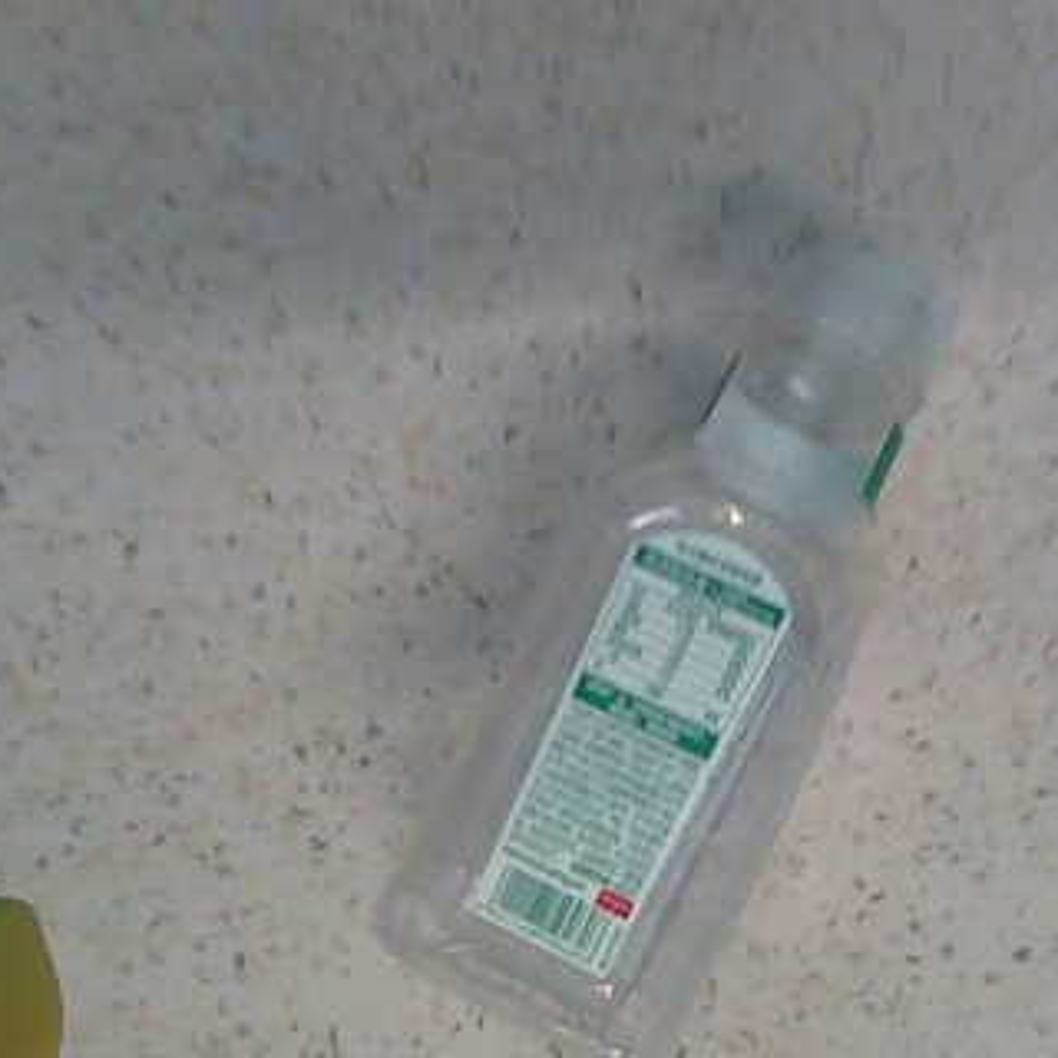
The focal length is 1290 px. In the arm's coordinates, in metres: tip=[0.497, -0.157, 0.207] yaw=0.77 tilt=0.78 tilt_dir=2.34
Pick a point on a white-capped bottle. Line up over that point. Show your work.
White-capped bottle: at (583, 867)
Where the gripper would land: (687, 936)
Offset right in the picture ≈ -0.018 m
Offset up in the picture ≈ 0.010 m
Picture right, in the arm's axes = (cos(yaw), sin(yaw)) = (cos(0.77), sin(0.77)) = (0.718, 0.696)
Picture up, in the arm's axes = (-sin(yaw), cos(yaw)) = (-0.696, 0.718)
Move = offset right × picture right + offset up × picture up = -0.018 × (0.718, 0.696) + 0.010 × (-0.696, 0.718) = (-0.020, -0.005) m
New position = tip + move = (0.497, -0.157) + (-0.020, -0.005) = (0.477, -0.162) m
Length of the move = √((-0.020)² + (-0.005)²) = 0.021 m
Lined up before the move (within 0.02 m)? 0.021 ≥ 0.02, so no
